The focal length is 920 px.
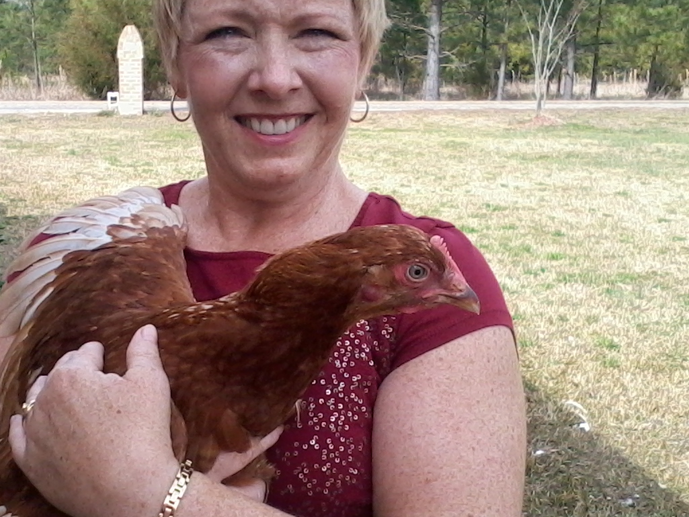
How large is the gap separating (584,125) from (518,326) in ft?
62.1

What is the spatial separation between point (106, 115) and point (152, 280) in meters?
23.8

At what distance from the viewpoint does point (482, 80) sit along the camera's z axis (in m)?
44.6

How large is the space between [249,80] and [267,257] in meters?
0.33

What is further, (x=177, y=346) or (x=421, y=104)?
(x=421, y=104)

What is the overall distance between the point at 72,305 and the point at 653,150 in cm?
1885

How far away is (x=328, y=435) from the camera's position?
57.1 inches

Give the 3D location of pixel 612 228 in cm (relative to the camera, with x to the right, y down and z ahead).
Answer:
(309, -34, 1083)

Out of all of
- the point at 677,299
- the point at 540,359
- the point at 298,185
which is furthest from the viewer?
the point at 677,299

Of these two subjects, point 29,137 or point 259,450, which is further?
point 29,137

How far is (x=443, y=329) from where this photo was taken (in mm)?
1463

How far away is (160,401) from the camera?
1.22 metres

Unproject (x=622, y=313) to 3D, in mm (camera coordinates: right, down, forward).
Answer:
(2204, 441, 7408)

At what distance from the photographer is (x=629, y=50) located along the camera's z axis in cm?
4307

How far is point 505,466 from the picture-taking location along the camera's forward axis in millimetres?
1406

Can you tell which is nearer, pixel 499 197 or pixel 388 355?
pixel 388 355

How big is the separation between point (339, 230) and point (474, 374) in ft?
1.37

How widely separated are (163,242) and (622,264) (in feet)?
26.2

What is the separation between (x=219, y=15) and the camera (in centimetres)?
156

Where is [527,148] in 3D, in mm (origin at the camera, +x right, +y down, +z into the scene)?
(3709, -2232, 19075)

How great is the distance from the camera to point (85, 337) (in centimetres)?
151

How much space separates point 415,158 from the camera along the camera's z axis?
55.0ft

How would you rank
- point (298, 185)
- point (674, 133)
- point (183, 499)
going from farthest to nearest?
point (674, 133)
point (298, 185)
point (183, 499)
